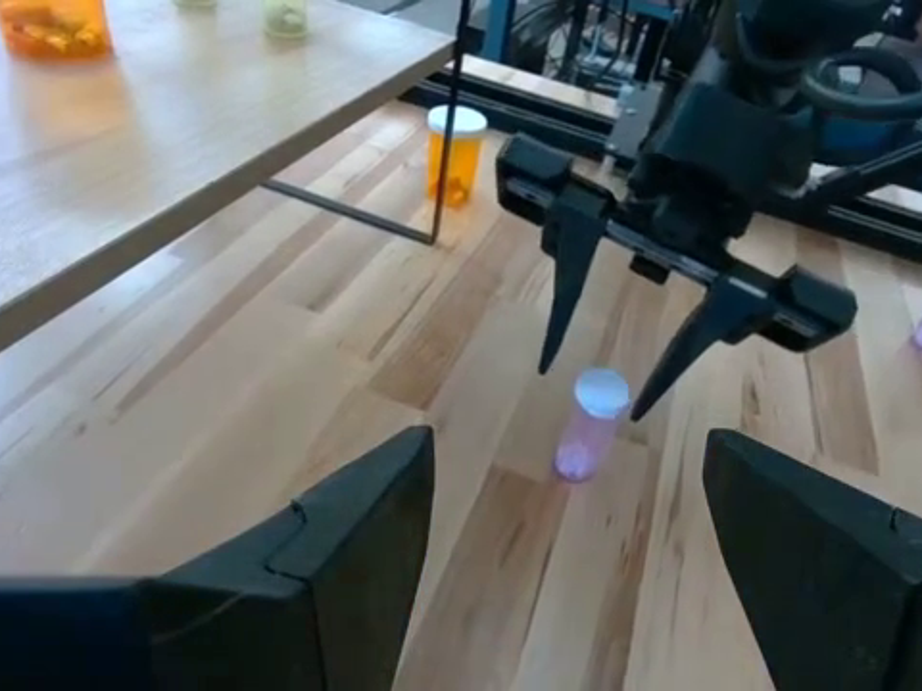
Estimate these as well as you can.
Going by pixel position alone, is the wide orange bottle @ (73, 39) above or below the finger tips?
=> Above
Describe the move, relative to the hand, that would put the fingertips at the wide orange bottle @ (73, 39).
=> Left by 199 mm, then up by 90 mm, then forward by 188 mm
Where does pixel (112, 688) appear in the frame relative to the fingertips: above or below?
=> Below
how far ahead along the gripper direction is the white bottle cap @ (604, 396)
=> 170 mm
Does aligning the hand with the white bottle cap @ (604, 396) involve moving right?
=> Yep
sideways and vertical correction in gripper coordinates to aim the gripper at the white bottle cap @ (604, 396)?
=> Right by 26 mm, then down by 64 mm
